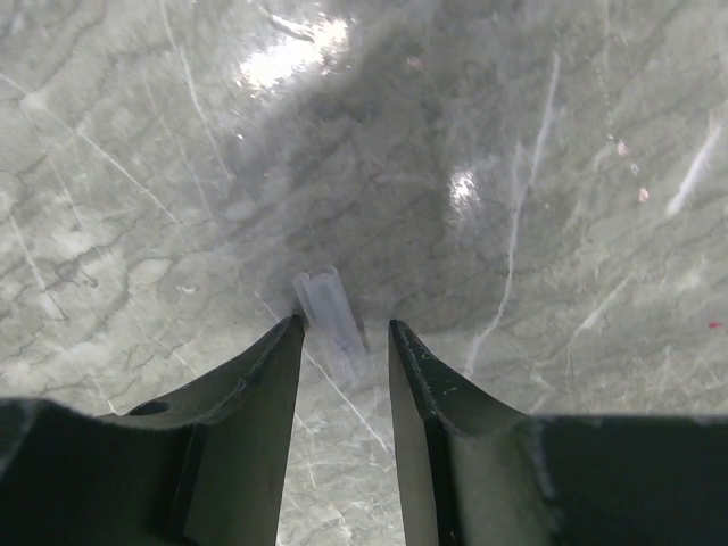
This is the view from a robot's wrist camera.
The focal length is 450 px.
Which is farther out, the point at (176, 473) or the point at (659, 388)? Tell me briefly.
The point at (659, 388), by depth.

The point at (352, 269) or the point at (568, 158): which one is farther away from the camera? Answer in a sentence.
The point at (352, 269) is farther.

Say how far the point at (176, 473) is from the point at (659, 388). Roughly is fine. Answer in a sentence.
The distance is about 17 cm.

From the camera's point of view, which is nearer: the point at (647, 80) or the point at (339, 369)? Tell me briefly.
The point at (647, 80).

